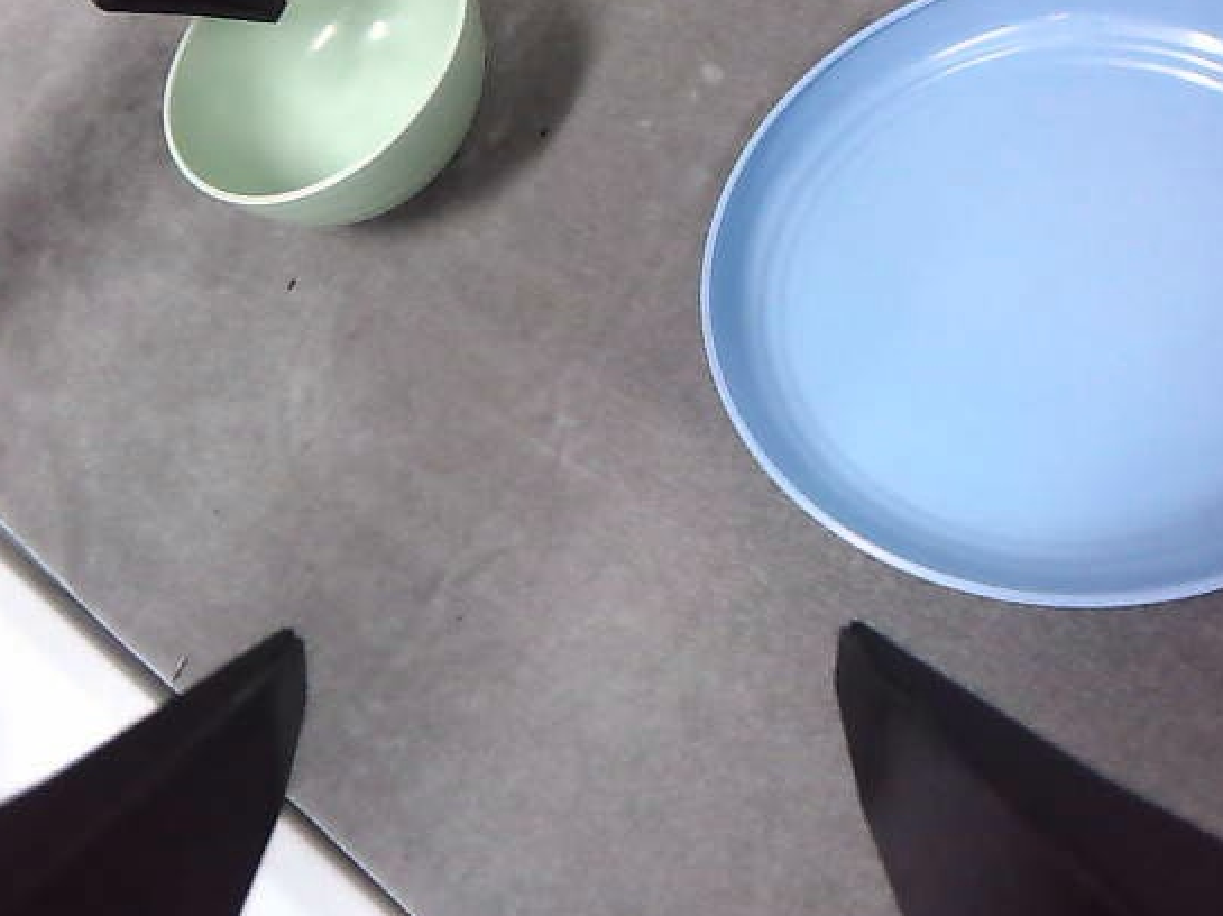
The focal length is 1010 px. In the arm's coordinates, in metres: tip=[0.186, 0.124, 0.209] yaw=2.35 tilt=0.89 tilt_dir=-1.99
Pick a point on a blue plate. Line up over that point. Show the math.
Blue plate: pixel (988, 268)
Going straight down, the gripper lands at: (844, 797)
Offset right in the picture ≈ 0.061 m
Offset up in the picture ≈ 0.152 m
Picture right, in the arm's axes = (cos(yaw), sin(yaw)) = (cos(2.35), sin(2.35)) = (-0.703, 0.711)
Picture up, in the arm's axes = (-sin(yaw), cos(yaw)) = (-0.711, -0.703)
Move = offset right * picture right + offset up * picture up = 0.061 * (-0.703, 0.711) + 0.152 * (-0.711, -0.703) = (-0.151, -0.063) m
New position = tip + move = (0.186, 0.124) + (-0.151, -0.063) = (0.035, 0.061) m
Distance to move = sqrt((-0.151)^2 + (-0.063)^2) = 0.164 m
Lined up before the move (within 0.02 m)? 0.164 >= 0.02, so no
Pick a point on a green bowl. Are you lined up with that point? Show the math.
Green bowl: pixel (315, 117)
Going straight down, the gripper lands at: (844, 797)
Offset right in the picture ≈ -0.191 m
Offset up in the picture ≈ 0.278 m
Picture right, in the arm's axes = (cos(yaw), sin(yaw)) = (cos(2.35), sin(2.35)) = (-0.703, 0.711)
Picture up, in the arm's axes = (-sin(yaw), cos(yaw)) = (-0.711, -0.703)
Move = offset right * picture right + offset up * picture up = -0.191 * (-0.703, 0.711) + 0.278 * (-0.711, -0.703) = (-0.063, -0.331) m
New position = tip + move = (0.186, 0.124) + (-0.063, -0.331) = (0.123, -0.207) m
Distance to move = sqrt((-0.063)^2 + (-0.331)^2) = 0.337 m
Lined up (within 0.02 m)? 0.337 >= 0.02, so no
